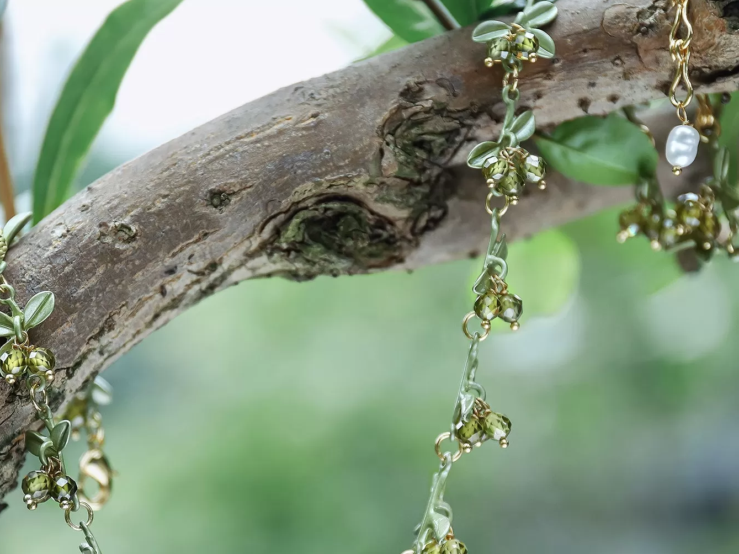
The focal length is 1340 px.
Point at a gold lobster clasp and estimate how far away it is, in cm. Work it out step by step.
Position in the image: (97, 475)
Edges: (94, 448), (96, 510)
Apparent size = sqrt((96 - 94)^2 + (510 - 448)^2) = 62 px
Real size ≈ 1.2 cm
Distance = focal length * real size / apparent size = 1340 * 1.2 / 62 = 25.9 cm
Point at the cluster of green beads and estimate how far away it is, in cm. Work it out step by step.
Position in the image: (674, 222)
Edges: (620, 225), (719, 219)
Apparent size = sqrt((719 - 620)^2 + (225 - 219)^2) = 99 px
Real size ≈ 1.8 cm
Distance = focal length * real size / apparent size = 1340 * 1.8 / 99 = 24.4 cm
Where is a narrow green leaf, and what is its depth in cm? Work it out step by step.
Position in the image: (600, 150)
Edges: (537, 143), (657, 158)
Apparent size = sqrt((657 - 537)^2 + (158 - 143)^2) = 121 px
Real size ≈ 2.1 cm
Distance = focal length * real size / apparent size = 1340 * 2.1 / 121 = 23.3 cm
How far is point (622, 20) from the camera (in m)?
0.211
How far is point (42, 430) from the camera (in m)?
0.218
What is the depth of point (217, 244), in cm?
21.8
